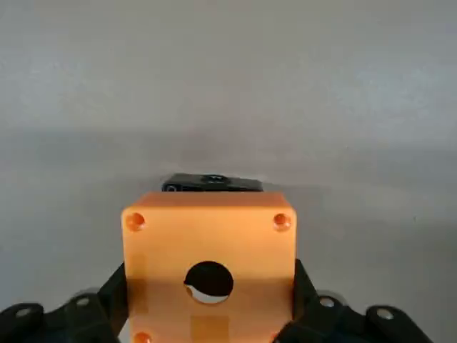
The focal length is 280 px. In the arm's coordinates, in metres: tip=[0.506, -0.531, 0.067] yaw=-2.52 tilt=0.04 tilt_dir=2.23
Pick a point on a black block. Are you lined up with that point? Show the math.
Black block: at (212, 183)
Spot straight below the gripper: (215, 265)
Gap right in the picture ≈ -0.005 m
Gap up in the picture ≈ 0.038 m
Picture right, in the arm's axes = (cos(yaw), sin(yaw)) = (cos(-2.52), sin(-2.52)) = (-0.813, -0.582)
Picture up, in the arm's axes = (-sin(yaw), cos(yaw)) = (0.582, -0.813)
Move = gap right × picture right + gap up × picture up = -0.005 × (-0.813, -0.582) + 0.038 × (0.582, -0.813) = (0.026, -0.028) m
Target = tip + move = (0.506, -0.531) + (0.026, -0.028) = (0.532, -0.559) m
Length of the move = √(0.026² + (-0.028)²) = 0.038 m
Lined up (within 0.02 m)? 0.038 ≥ 0.02, so no
